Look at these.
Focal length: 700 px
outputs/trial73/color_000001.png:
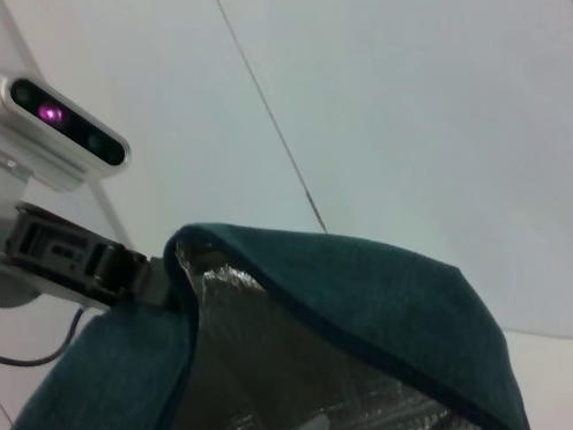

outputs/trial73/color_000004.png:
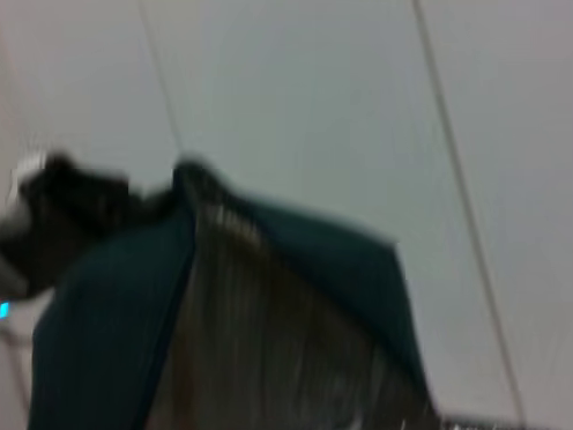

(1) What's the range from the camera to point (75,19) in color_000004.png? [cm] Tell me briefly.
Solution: I'd say 98.0 cm.
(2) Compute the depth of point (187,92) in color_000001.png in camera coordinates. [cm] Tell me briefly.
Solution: That's 89.3 cm.
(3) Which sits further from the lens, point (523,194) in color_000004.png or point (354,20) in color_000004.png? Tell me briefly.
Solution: That would be point (354,20) in color_000004.png.
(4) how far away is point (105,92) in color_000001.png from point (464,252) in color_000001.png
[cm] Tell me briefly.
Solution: Roughly 74.8 cm in a straight line.
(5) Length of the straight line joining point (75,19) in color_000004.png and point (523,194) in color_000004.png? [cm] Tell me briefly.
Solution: 69.5 cm
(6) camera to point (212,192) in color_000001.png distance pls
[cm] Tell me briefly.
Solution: Somewhere near 99.3 cm.
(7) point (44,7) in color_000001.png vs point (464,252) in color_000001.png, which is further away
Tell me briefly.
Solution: Point (44,7) in color_000001.png is the farther one.
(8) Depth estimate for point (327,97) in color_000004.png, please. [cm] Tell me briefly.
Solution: Maybe 66.6 cm.
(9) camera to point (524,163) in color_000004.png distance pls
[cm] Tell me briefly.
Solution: Roughly 53.4 cm from the viewpoint.
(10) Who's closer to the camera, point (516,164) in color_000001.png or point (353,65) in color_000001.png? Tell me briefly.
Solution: Point (516,164) in color_000001.png is the nearer one.
